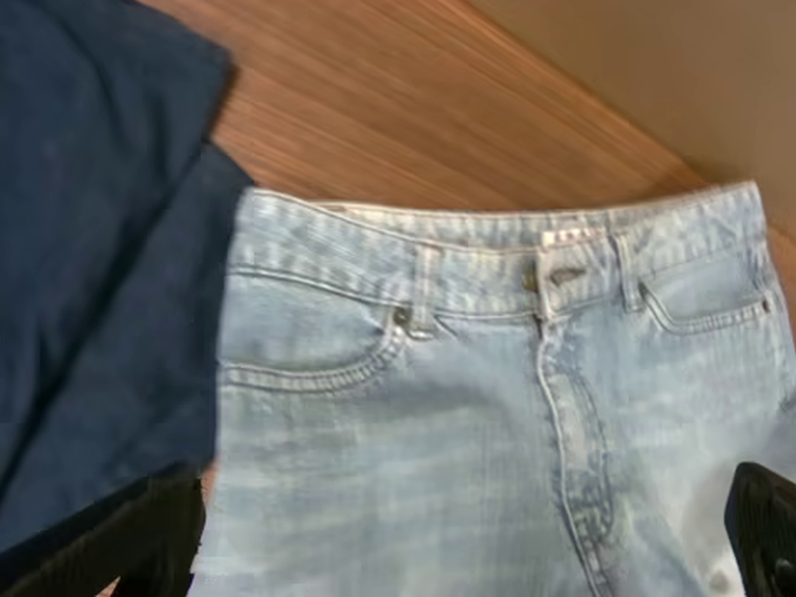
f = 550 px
Query: How far are you from the waistband? Measure from the fingertips. (in centimeters) Number only.
Result: 21.7
Query: Quick one: fingertip distance to the blue garment seen at (87, 188) in centimeters? Number only.
Result: 22.6
